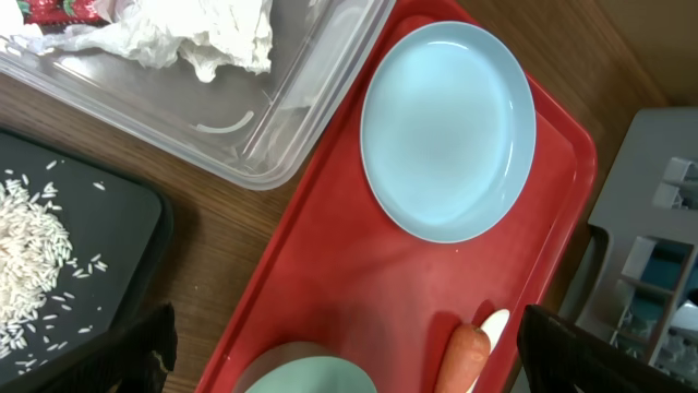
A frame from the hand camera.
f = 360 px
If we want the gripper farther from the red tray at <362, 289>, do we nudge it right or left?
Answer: Left.
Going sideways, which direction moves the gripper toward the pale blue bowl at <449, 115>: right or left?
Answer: Right.
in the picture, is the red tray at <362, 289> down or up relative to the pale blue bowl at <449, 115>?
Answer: Down.
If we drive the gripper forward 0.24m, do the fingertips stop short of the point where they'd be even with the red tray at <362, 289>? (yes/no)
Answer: No.
